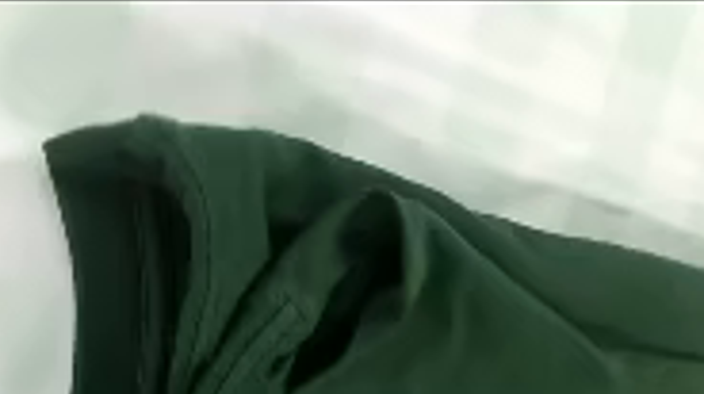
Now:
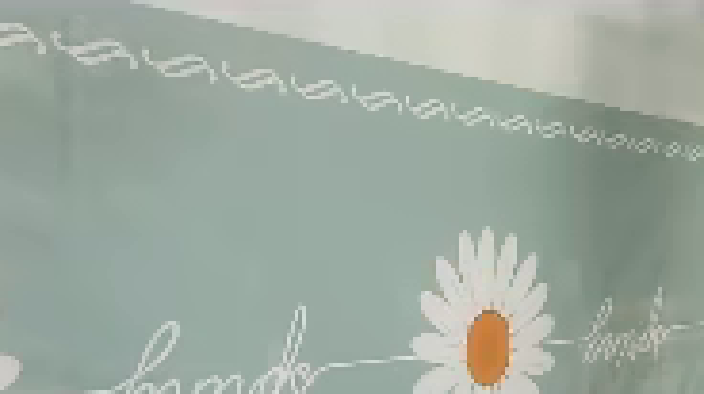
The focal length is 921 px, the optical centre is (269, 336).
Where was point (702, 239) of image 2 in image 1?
out of view
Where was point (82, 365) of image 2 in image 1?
out of view
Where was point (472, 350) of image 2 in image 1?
out of view
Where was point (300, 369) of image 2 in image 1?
out of view
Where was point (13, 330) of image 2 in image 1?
out of view
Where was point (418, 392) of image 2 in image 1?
out of view
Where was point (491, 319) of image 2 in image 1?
out of view
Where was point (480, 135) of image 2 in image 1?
out of view
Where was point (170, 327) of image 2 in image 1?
out of view
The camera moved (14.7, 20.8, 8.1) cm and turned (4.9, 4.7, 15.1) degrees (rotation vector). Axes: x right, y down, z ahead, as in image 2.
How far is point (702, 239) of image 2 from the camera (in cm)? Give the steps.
Same point in image 1: out of view, so can't triangulate
Depth by eye: about 60.7 cm
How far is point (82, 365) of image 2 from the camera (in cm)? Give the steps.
Same point in image 1: out of view, so can't triangulate
Depth by eye: about 30.8 cm
